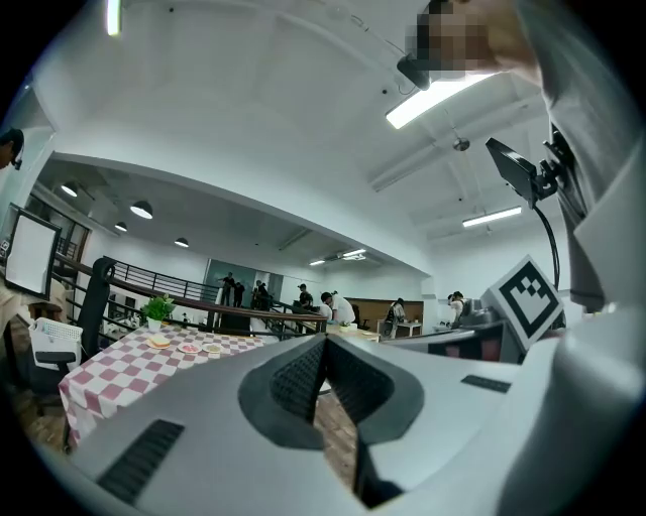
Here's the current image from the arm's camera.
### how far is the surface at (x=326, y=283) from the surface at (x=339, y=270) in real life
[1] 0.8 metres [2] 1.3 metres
1

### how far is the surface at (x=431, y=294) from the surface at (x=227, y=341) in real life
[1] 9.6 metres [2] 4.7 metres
2

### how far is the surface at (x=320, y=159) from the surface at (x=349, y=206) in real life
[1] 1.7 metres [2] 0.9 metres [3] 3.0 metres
2

